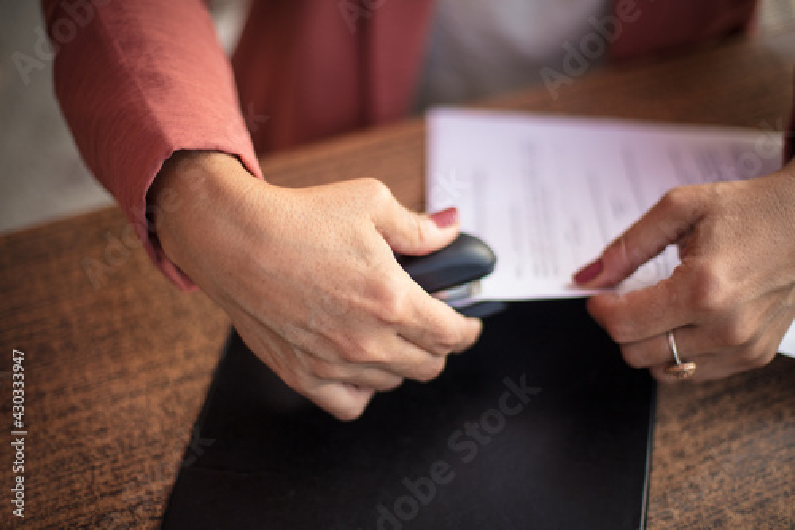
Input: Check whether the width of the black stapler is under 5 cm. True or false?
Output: true
